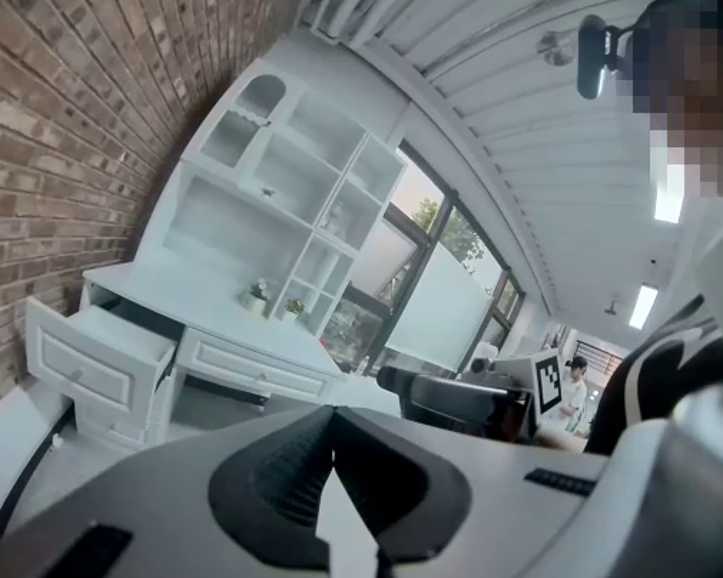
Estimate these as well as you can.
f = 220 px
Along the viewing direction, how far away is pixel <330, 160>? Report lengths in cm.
122.9 cm
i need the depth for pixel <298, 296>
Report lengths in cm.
125.3 cm
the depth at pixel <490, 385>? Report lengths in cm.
21.3 cm
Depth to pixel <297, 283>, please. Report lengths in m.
1.236 m
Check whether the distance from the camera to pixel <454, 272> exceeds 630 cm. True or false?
false
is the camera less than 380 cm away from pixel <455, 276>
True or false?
true
